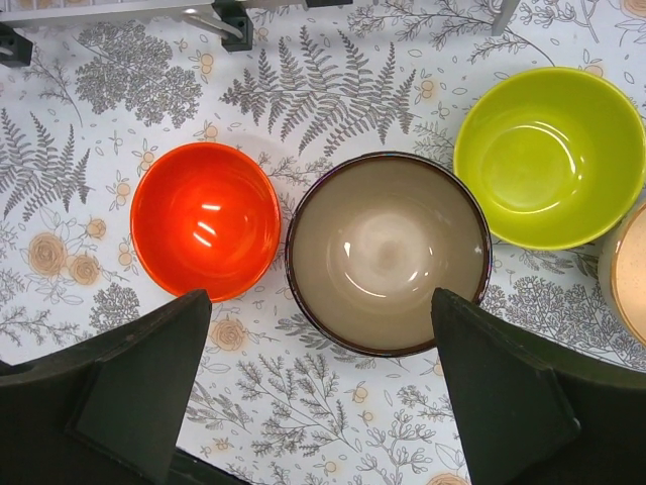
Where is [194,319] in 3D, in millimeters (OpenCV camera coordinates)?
(-43, 24, 131)

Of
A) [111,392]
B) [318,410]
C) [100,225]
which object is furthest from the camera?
[100,225]

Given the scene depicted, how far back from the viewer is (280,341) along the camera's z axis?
0.329 metres

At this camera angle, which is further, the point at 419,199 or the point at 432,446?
the point at 432,446

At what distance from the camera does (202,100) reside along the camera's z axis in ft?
1.083

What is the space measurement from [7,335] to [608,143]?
51.9cm

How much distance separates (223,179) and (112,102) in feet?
0.466

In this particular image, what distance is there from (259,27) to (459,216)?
0.747 ft

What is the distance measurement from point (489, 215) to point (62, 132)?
1.206ft

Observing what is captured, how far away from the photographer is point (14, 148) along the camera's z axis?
360mm

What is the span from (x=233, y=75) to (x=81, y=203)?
0.178 m

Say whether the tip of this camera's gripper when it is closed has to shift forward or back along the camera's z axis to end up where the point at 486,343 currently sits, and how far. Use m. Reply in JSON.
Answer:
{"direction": "back", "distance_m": 0.051}

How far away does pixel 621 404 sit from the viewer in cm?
5.4

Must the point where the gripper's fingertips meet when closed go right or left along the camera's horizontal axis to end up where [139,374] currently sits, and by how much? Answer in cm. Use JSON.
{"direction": "left", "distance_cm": 4.2}

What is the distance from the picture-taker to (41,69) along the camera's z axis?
0.353m

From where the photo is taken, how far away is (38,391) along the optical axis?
61 mm

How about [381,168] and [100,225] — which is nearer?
[381,168]

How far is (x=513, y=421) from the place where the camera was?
0.085 meters

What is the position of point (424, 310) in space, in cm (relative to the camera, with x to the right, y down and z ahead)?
(6.1, 3.8, 23.9)

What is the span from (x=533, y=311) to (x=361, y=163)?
0.183m

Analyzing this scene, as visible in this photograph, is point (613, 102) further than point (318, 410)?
No

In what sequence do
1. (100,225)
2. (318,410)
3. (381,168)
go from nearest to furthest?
(381,168), (318,410), (100,225)

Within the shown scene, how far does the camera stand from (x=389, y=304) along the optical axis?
254 millimetres

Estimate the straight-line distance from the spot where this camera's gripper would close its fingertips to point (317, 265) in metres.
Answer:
0.091

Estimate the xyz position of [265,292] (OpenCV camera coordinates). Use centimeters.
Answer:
(-4.8, 3.8, 32.9)

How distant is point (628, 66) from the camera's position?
28.0cm

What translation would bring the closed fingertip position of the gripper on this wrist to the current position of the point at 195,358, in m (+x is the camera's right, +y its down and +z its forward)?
(-0.041, 0.018, -0.018)
